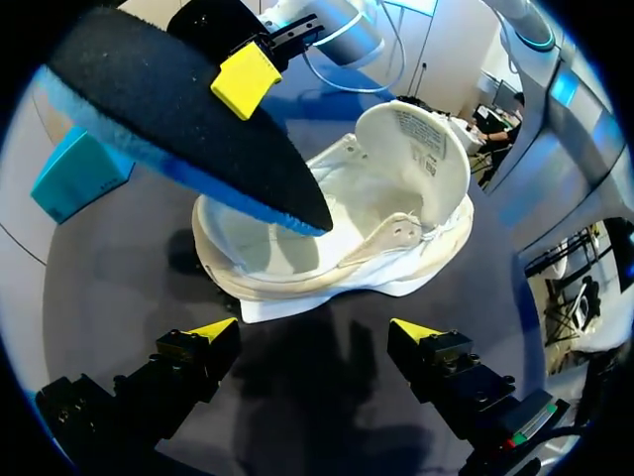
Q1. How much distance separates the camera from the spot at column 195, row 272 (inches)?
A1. Around 7.9 inches

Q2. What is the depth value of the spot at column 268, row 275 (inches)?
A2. Around 4.6 inches

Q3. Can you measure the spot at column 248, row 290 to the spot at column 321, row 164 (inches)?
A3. Around 3.9 inches

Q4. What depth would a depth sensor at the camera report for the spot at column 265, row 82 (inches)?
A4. Around 2.8 inches

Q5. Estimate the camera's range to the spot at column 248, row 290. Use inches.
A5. Around 5.0 inches

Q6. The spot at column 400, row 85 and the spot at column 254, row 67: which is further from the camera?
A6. The spot at column 400, row 85

